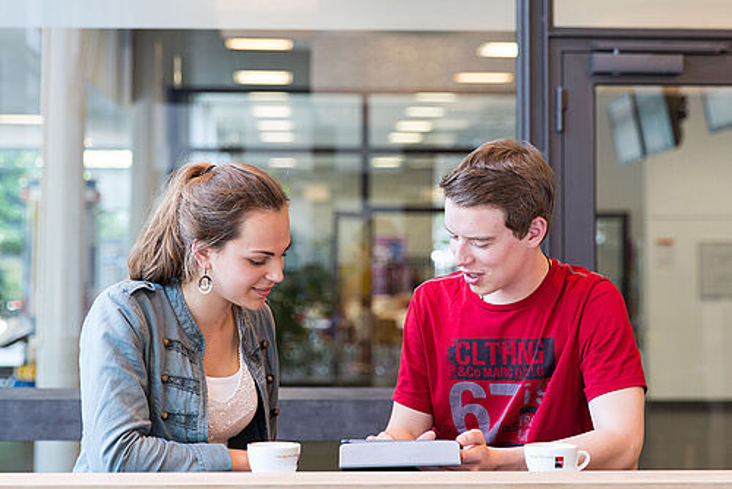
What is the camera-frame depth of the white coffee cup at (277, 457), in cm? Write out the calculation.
Edge pixels: (247, 457), (300, 457)
Real size across the line of sight ~ 7.9 cm
Size in the image = 300 - 247 = 53 px
Focal length ~ 940 px
Distance from the camera = focal length * real size / size in the image = 940 * 7.9 / 53 = 140.1 cm
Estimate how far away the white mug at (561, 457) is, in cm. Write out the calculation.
Edge pixels: (524, 458), (590, 456)
Real size across the line of sight ~ 9.8 cm
Size in the image = sqrt((590 - 524)**2 + (458 - 456)**2) = 66 px
Distance from the camera = focal length * real size / size in the image = 940 * 9.8 / 66 = 139.6 cm
